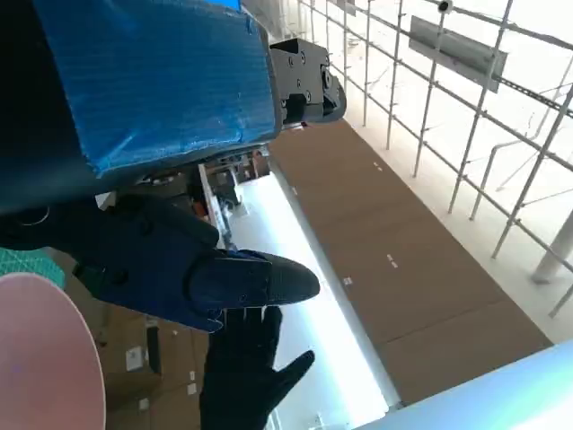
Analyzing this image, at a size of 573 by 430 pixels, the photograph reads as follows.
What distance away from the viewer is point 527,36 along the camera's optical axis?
2150 millimetres

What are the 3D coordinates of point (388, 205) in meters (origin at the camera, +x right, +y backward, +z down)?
(0.766, -2.647, -0.074)

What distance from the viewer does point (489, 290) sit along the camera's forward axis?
2.01 meters

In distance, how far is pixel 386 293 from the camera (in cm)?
208.6

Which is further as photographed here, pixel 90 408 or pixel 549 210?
pixel 549 210

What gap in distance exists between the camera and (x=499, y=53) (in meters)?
2.28

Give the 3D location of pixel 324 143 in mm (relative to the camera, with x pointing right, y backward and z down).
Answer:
(367, -3385, -689)

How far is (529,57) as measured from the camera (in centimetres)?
221.0

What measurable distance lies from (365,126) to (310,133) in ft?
2.40

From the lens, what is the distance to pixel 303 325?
2.39 metres

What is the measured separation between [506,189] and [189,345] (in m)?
2.48

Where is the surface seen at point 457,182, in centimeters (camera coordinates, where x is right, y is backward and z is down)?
(143.2, -293.5, -27.0)

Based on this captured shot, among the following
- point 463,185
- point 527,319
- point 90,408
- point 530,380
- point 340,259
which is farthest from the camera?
point 463,185

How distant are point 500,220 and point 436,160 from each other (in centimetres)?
80.2

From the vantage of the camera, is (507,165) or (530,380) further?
(507,165)

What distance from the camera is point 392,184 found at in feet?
9.21

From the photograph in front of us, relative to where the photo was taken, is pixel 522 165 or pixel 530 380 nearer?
pixel 530 380

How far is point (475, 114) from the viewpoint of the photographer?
102.81 inches

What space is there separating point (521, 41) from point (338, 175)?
1514 mm

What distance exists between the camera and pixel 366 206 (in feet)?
8.76

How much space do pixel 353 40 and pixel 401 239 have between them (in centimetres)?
253.7

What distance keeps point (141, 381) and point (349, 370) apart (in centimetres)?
118.0

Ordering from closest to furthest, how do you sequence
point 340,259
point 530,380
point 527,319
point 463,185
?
point 530,380 → point 527,319 → point 340,259 → point 463,185
